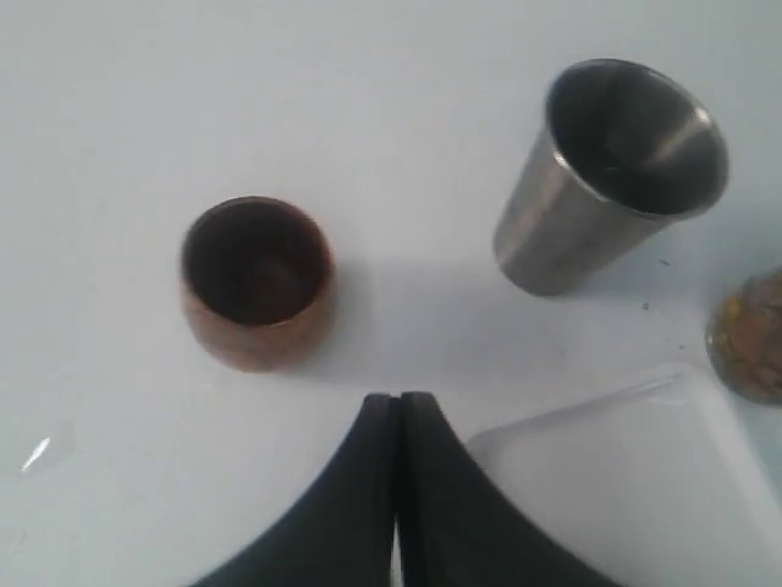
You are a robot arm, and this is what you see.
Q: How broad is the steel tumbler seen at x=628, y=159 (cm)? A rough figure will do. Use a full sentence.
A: The estimated width of the steel tumbler seen at x=628, y=159 is 8 centimetres.
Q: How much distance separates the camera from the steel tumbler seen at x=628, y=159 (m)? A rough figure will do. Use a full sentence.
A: The camera sees the steel tumbler seen at x=628, y=159 at a depth of 0.33 metres.
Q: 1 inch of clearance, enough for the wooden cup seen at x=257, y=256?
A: No
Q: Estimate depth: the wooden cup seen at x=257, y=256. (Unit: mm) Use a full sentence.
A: The estimated depth of the wooden cup seen at x=257, y=256 from the camera is 335 millimetres.
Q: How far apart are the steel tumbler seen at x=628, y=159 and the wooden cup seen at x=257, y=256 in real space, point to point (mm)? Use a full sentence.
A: Measured in 3D, the distance from the steel tumbler seen at x=628, y=159 to the wooden cup seen at x=257, y=256 is 211 millimetres.
